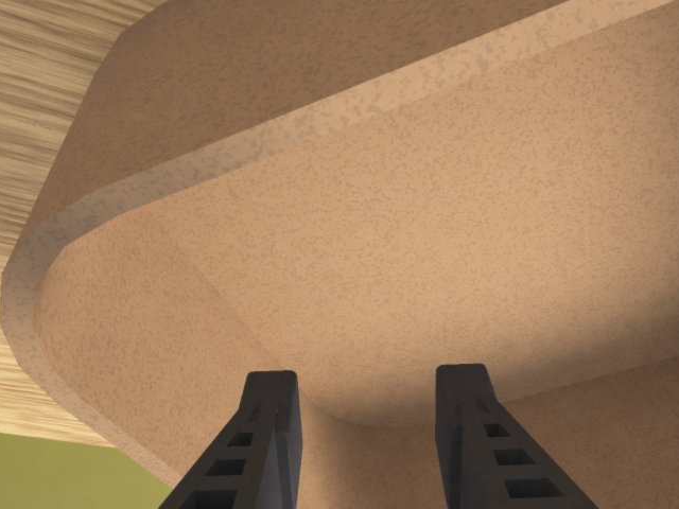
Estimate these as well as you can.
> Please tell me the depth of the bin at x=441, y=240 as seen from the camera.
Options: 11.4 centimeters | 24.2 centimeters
24.2 centimeters
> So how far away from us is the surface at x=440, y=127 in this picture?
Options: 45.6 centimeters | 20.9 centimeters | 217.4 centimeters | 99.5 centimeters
20.9 centimeters
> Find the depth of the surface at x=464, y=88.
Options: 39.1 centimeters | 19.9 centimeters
19.9 centimeters
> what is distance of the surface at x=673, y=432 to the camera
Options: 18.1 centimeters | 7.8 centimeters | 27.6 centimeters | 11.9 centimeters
27.6 centimeters
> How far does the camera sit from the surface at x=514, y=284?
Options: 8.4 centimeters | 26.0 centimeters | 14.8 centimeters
26.0 centimeters
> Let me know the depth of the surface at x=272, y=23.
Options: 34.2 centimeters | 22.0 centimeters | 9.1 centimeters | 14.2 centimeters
14.2 centimeters
